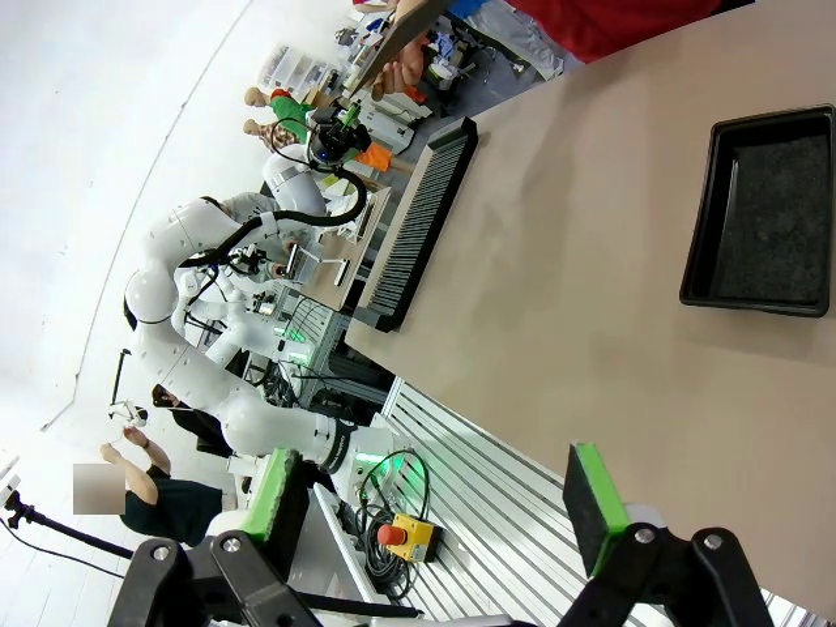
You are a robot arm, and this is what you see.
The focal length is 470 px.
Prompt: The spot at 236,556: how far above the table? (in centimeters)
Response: 33.6

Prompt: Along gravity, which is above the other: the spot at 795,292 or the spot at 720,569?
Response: spot at 720,569

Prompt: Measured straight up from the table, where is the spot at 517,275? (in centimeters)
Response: 0.0

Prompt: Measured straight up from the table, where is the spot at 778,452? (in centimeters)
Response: 0.0

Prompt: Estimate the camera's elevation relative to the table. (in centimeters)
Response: 35.7

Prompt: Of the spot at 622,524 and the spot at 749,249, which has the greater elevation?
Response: spot at 622,524

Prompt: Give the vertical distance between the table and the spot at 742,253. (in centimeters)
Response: 1.5

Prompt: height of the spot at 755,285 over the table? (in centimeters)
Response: 1.7

